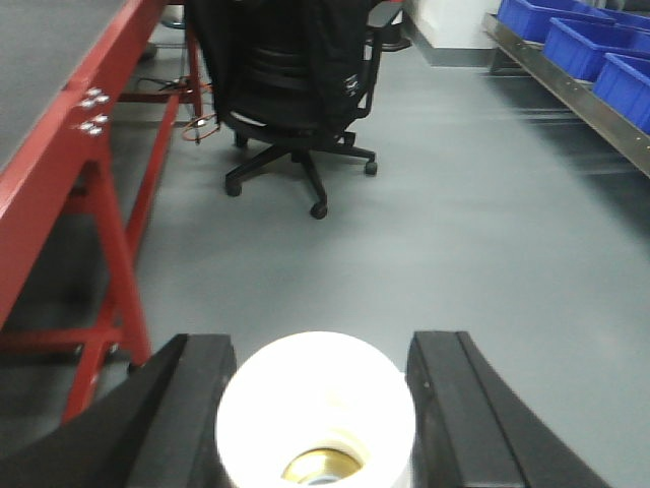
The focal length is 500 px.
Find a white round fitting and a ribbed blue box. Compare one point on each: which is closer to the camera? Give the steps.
White round fitting: pixel (317, 402), depth ~ 10.6 cm
Ribbed blue box: pixel (622, 85), depth ~ 172.2 cm
Compare the depths: 10.6 < 172.2
Answer: white round fitting
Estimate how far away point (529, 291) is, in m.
1.598
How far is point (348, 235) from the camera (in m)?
1.735
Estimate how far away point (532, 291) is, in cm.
159.9
